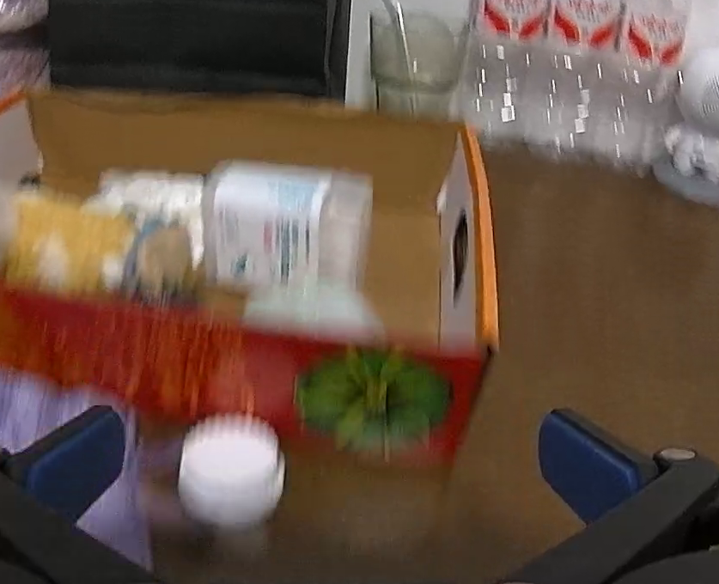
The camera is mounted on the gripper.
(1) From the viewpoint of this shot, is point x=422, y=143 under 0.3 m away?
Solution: no
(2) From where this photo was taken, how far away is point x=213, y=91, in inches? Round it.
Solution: approx. 20 in
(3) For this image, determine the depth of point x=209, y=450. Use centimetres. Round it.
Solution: approx. 24 cm
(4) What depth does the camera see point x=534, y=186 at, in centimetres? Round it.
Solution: approx. 51 cm
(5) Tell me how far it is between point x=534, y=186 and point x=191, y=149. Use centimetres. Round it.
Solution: approx. 27 cm
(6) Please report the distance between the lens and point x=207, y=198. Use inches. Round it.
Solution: approx. 13 in
